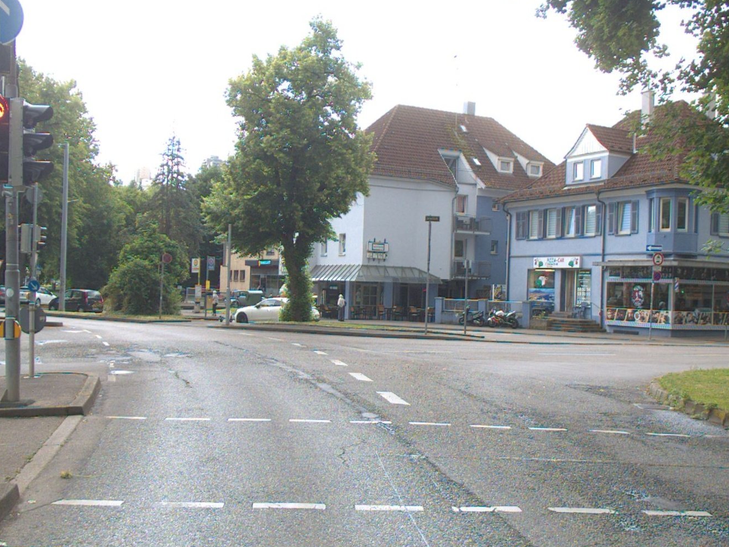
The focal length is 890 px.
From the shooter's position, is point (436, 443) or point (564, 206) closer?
point (436, 443)

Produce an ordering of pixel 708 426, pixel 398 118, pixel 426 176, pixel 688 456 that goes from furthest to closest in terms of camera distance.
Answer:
1. pixel 398 118
2. pixel 426 176
3. pixel 708 426
4. pixel 688 456

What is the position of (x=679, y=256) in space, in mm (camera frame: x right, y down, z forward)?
(15415, -801, 43826)

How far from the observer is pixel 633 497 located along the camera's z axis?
679 centimetres

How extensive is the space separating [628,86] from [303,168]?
19.0 metres

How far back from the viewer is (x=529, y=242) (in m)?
53.5

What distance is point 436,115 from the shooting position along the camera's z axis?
6502 centimetres

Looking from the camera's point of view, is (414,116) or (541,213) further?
(414,116)

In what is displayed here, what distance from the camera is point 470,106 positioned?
6712 cm

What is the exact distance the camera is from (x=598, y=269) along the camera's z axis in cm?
4815

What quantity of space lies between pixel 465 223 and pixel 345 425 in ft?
168

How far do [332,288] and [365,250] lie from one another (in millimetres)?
8937

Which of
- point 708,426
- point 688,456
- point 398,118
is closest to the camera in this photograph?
point 688,456

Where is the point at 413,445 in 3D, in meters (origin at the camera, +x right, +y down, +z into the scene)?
(0.48, 1.61, 8.77)

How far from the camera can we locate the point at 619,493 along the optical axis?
275 inches

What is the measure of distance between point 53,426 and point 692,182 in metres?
12.4

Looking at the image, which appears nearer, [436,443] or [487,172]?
[436,443]

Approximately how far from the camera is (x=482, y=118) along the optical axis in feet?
221

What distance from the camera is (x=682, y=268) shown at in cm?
4391

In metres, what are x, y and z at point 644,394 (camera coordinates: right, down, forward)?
(4.73, 1.95, 15.10)

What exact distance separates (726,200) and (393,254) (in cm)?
4243

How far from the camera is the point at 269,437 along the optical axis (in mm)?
9062

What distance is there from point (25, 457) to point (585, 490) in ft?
15.4
